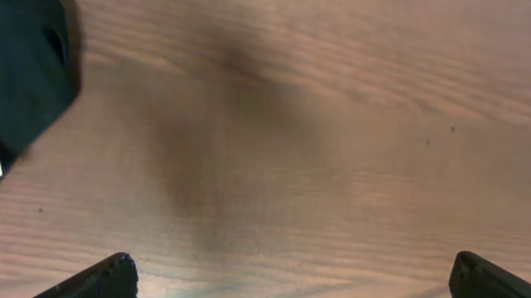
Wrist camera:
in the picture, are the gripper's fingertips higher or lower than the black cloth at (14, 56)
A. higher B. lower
B
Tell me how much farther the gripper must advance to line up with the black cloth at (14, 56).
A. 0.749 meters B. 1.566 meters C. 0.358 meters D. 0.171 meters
D
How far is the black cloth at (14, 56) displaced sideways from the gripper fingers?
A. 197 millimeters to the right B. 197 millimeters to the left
B
